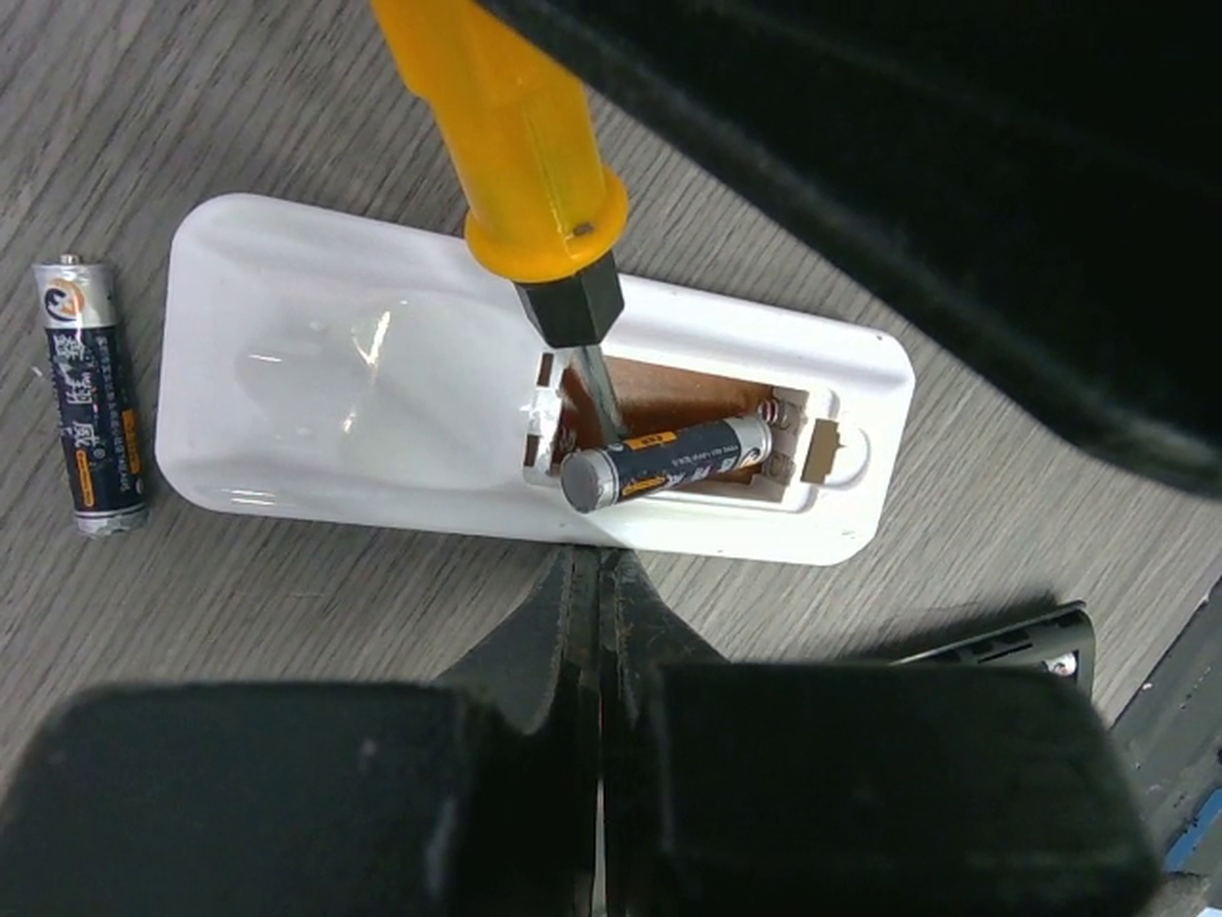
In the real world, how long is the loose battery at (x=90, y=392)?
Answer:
42 millimetres.
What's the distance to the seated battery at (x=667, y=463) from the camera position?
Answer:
125 millimetres.
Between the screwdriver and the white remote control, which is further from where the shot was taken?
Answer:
The white remote control.
